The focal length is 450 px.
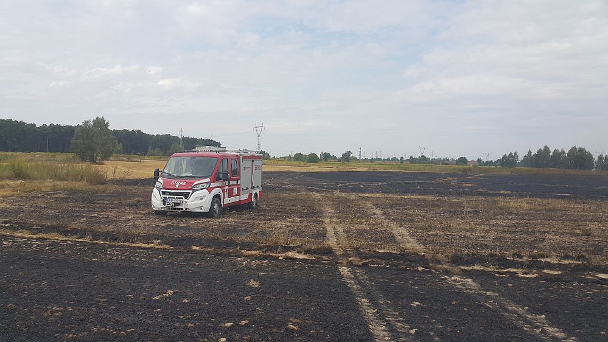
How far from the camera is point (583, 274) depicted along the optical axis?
7988 mm

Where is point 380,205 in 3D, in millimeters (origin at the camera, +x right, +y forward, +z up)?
(3459, 20344, -1563)

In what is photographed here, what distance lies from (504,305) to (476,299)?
395mm

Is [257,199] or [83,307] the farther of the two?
[257,199]

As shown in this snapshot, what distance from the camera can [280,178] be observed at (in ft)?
151

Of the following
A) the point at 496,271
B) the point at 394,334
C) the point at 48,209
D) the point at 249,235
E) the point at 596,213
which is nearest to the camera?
the point at 394,334

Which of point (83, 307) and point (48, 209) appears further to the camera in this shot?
point (48, 209)

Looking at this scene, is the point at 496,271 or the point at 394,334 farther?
the point at 496,271

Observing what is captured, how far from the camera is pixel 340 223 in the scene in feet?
47.3

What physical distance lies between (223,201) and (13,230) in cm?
619

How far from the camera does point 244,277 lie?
288 inches

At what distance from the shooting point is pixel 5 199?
1880 cm

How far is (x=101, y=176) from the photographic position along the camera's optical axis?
1230 inches

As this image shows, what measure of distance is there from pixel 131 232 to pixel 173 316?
22.2ft

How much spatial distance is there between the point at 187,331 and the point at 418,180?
47373 mm

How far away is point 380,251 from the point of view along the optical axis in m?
9.67

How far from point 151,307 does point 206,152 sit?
1114 cm

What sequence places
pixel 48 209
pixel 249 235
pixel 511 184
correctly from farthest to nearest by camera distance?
pixel 511 184, pixel 48 209, pixel 249 235

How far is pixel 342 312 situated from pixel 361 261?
10.2 ft

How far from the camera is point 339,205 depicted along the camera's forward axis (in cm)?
2044

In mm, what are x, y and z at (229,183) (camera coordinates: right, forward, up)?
(-2638, 15898, -443)

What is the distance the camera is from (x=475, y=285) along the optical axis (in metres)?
7.16

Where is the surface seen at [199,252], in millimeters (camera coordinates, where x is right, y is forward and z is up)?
(-2177, 9305, -1702)
